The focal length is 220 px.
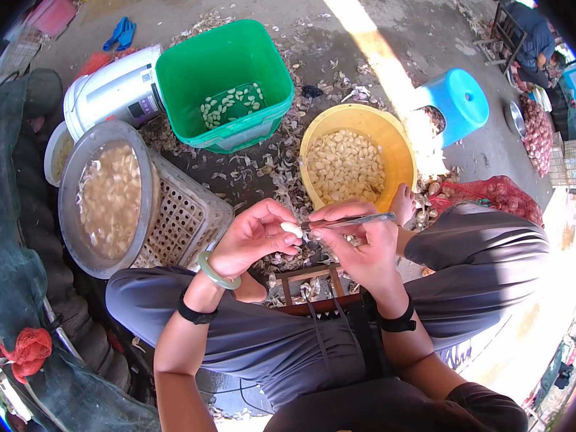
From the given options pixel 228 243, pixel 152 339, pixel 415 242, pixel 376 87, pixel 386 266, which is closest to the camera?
pixel 386 266

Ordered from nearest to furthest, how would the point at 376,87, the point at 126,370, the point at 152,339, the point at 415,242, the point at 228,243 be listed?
1. the point at 228,243
2. the point at 152,339
3. the point at 415,242
4. the point at 126,370
5. the point at 376,87

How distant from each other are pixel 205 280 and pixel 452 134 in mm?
972

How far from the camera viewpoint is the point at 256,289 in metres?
0.675

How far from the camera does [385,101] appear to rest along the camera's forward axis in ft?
2.630

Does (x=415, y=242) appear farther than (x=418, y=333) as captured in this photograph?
Yes

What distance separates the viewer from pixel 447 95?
55.6 cm

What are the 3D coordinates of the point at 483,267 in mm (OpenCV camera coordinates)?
(326, 78, 251)

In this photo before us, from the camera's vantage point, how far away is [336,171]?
29.28 inches

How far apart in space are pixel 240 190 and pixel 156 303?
1.723 feet

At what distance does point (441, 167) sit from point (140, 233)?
1.101m

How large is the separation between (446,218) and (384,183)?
35.7 centimetres

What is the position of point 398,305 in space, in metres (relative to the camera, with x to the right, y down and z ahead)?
(0.151, 0.119, 0.257)

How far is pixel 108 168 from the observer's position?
1.379 feet

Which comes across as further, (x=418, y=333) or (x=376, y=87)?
(x=376, y=87)

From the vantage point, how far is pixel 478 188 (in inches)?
22.81

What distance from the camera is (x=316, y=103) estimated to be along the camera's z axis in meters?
0.789

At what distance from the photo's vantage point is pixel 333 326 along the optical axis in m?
0.425

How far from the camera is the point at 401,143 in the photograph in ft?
2.043

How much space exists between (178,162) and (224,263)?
66.4 cm

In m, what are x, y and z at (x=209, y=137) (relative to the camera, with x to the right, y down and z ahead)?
(-0.169, -0.174, 0.443)

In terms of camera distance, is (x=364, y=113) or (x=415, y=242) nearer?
(x=415, y=242)

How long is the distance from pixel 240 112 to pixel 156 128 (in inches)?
14.32
